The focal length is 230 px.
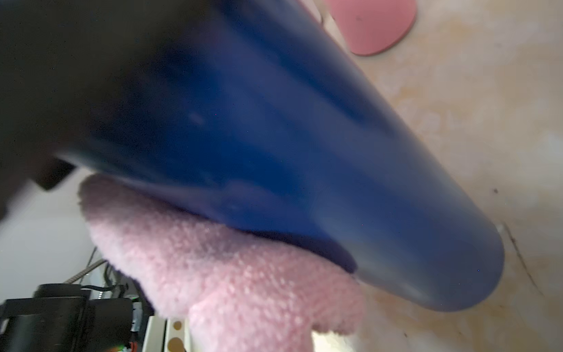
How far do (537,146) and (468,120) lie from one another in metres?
0.04

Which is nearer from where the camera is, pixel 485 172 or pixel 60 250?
pixel 485 172

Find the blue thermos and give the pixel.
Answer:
(266,137)

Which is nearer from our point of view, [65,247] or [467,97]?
[467,97]

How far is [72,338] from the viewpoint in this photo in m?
0.25

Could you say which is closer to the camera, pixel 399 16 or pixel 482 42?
pixel 482 42

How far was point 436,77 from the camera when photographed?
192 mm

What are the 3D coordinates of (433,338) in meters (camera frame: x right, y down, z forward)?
(0.092, 0.092, 0.147)

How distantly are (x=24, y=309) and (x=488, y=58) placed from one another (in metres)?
0.47

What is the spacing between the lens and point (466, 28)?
190 mm

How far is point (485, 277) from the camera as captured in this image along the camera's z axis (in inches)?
4.96

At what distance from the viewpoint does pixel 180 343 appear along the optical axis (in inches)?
9.94

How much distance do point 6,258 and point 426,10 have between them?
0.78 m

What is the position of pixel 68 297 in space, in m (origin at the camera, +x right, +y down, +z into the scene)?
(-0.256, 0.136, 0.259)

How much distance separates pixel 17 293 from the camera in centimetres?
45.4

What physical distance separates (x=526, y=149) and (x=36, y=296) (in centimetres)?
45.4

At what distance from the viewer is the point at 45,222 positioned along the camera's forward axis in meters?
0.46

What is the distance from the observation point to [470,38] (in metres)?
0.19
